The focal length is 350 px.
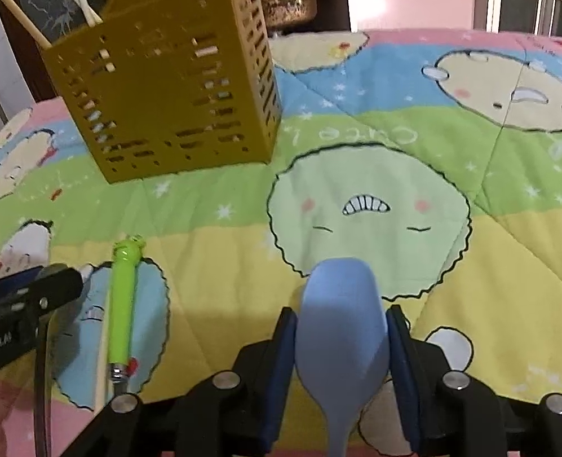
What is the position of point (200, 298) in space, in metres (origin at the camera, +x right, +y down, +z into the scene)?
(-0.042, 0.035, 0.173)

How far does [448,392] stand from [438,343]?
0.07 metres

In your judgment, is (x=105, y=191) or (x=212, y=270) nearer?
(x=212, y=270)

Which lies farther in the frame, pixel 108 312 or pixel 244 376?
pixel 108 312

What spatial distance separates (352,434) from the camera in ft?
0.38

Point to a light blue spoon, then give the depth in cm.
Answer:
(341,323), 11.1 cm

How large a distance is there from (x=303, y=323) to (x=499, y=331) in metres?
0.09

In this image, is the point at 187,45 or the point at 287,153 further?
the point at 287,153

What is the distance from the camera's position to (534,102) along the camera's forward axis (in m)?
0.21

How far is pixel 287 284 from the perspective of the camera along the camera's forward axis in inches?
6.55

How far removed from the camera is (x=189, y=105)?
8.38 inches

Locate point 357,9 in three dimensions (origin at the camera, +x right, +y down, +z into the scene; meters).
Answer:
(0.221, -0.711, 0.945)

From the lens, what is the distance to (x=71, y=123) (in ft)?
1.28

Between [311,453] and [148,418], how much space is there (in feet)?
0.23

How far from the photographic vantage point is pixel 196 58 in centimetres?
18.8

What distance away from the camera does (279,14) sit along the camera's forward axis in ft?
3.13

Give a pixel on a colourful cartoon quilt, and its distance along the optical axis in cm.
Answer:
[535,249], 14.0 cm

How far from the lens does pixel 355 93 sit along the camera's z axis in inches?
10.77

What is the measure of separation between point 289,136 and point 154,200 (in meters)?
0.11
